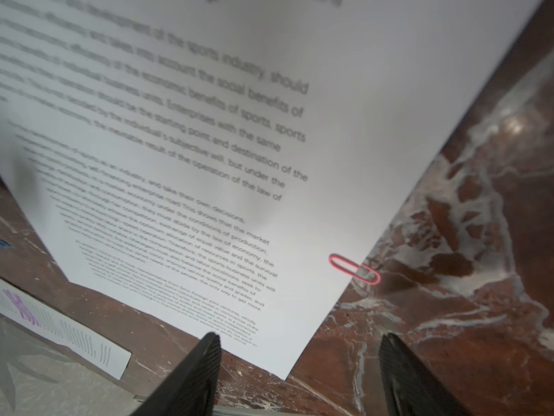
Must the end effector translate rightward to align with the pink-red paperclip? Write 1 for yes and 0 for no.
1

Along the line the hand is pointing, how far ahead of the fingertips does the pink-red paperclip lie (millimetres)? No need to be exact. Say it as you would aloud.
eighteen millimetres

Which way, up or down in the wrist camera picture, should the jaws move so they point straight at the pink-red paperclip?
up

